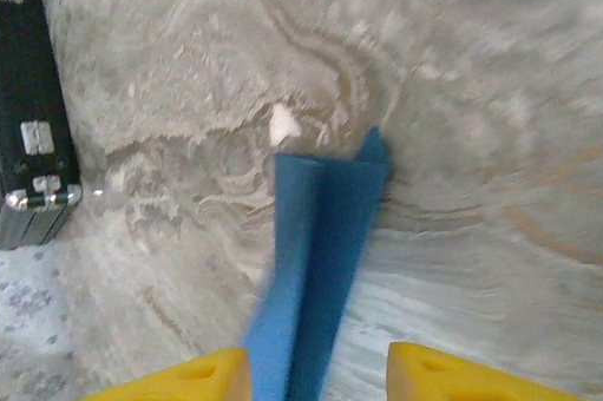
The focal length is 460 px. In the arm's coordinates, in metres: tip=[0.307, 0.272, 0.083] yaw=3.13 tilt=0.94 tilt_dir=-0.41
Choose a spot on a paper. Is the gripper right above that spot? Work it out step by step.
Paper: at (325, 217)
Where the gripper would land: (496, 294)
Gap right in the image: about -0.068 m
Gap up in the image: about 0.015 m
Image right, in the arm's axes = (cos(yaw), sin(yaw)) = (cos(3.13), sin(3.13)) = (-1.000, 0.012)
Image up, in the arm's axes = (-sin(yaw), cos(yaw)) = (-0.012, -1.000)
Move = gap right * image right + gap up * image up = -0.068 * (-1.000, 0.012) + 0.015 * (-0.012, -1.000) = (0.068, -0.016) m
Goal = tip + move = (0.307, 0.272) + (0.068, -0.016) = (0.375, 0.256) m
Length of the move = sqrt(0.068^2 + (-0.016)^2) = 0.070 m
Lined up (within 0.02 m)? 0.070 >= 0.02, so no
